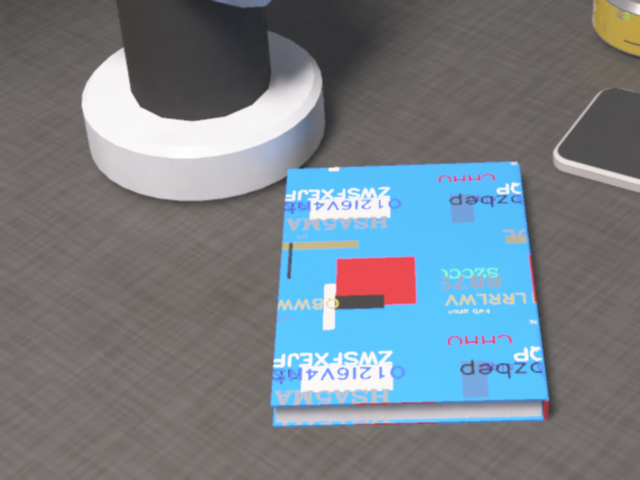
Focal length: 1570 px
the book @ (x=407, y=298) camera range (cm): 72.2
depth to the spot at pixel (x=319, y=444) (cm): 67.0
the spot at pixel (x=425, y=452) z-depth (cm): 66.3
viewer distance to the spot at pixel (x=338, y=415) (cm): 67.7
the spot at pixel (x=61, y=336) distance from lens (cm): 73.5
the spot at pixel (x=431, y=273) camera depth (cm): 73.5
